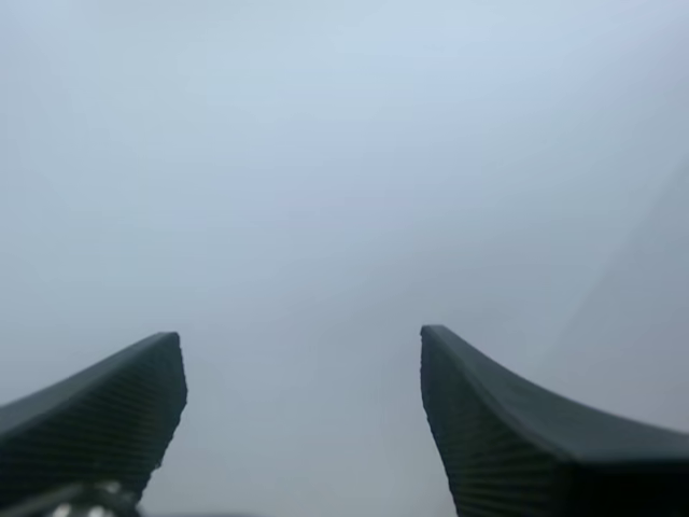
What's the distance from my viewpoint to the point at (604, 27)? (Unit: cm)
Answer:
Looks like 42.6cm.
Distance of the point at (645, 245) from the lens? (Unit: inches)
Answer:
Roughly 18.8in from the viewpoint.
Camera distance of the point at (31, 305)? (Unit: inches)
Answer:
Its depth is about 14.0in.
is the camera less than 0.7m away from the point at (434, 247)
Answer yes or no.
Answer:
Yes
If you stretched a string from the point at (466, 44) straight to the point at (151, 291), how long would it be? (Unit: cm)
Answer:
36.8cm or so.
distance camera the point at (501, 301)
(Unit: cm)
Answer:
Close to 45.0cm.
